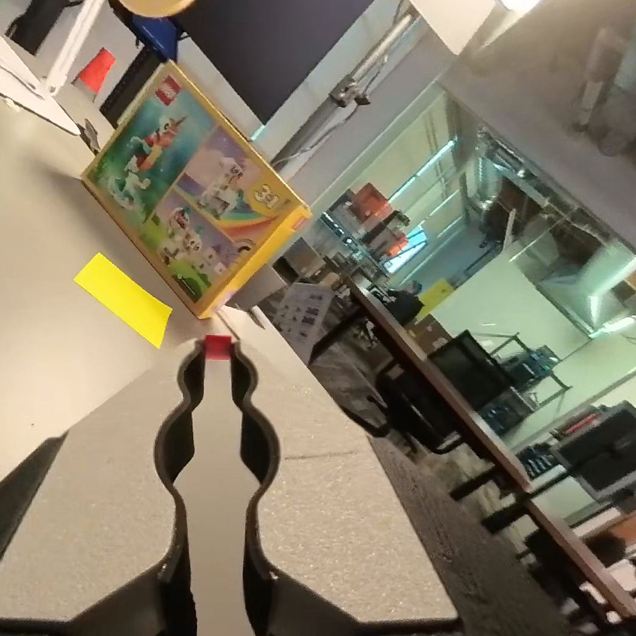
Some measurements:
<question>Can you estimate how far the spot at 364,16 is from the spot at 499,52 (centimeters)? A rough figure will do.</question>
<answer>approx 126 centimeters</answer>
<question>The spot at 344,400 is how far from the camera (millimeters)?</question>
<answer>It's about 3942 millimeters away.</answer>
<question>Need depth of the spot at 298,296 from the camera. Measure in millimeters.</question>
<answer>Its depth is about 2676 millimeters.</answer>
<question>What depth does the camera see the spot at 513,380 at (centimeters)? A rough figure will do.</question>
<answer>Roughly 325 centimeters from the viewpoint.</answer>
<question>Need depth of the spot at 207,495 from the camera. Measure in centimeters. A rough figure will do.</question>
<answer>27 centimeters from the camera.</answer>
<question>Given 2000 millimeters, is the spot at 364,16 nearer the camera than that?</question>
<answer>No.</answer>
